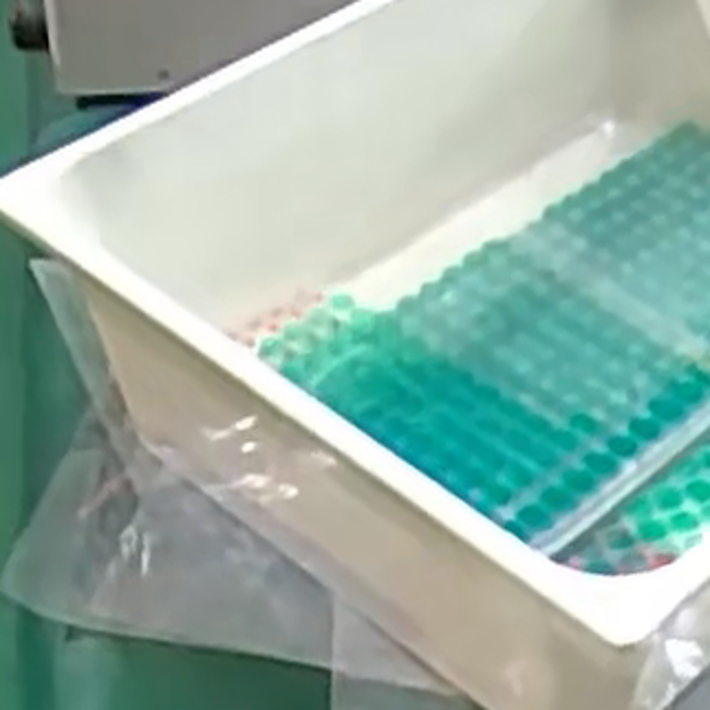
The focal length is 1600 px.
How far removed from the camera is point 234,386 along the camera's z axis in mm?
507

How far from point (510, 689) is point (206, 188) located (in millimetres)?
218

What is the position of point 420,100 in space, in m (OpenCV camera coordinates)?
(0.028, -0.107, 0.687)

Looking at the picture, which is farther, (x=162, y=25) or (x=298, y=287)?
(x=162, y=25)

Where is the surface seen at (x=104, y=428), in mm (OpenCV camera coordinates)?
(-100, 30, 658)

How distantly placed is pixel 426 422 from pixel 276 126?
0.126 metres

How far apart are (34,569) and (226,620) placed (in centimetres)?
7.1

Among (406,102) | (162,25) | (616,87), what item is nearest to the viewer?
(406,102)

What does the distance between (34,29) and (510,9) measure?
0.235 m

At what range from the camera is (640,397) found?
62.0 cm

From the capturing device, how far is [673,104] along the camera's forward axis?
0.749 m

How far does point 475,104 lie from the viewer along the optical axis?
0.715 meters

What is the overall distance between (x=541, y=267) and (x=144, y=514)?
20.3cm

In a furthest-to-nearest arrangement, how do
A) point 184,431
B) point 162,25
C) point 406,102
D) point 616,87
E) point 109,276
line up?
point 162,25 → point 616,87 → point 406,102 → point 184,431 → point 109,276

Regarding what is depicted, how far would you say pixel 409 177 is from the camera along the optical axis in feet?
2.265

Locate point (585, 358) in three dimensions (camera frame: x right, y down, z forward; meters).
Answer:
(0.092, 0.001, 0.633)

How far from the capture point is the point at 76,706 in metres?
0.553

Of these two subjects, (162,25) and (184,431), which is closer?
(184,431)

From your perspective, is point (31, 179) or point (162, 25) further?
point (162, 25)

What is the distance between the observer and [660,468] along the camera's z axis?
0.601m

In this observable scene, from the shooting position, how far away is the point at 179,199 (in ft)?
1.944

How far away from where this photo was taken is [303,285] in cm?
65.6

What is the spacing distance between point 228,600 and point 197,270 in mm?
126
